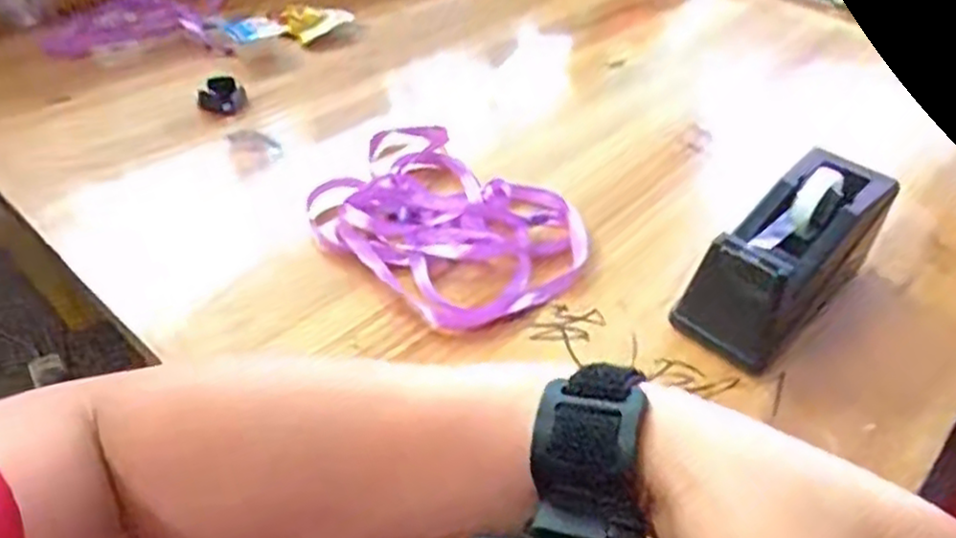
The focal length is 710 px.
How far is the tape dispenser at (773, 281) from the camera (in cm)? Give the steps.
Edges: (867, 168), (701, 345)
True size ≈ 14.3 cm
Size in the image = √((867 − 701)² + (345 − 168)²) = 243 px
Distance = focal length × true size ÷ size in the image = 710 × 14.3 ÷ 243 = 41.8 cm
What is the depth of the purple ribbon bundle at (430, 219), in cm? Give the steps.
Edges: (368, 143), (569, 287)
True size ≈ 16.5 cm
Size in the image = √((569 − 368)² + (287 − 143)²) = 247 px
Distance = focal length × true size ÷ size in the image = 710 × 16.5 ÷ 247 = 47.4 cm
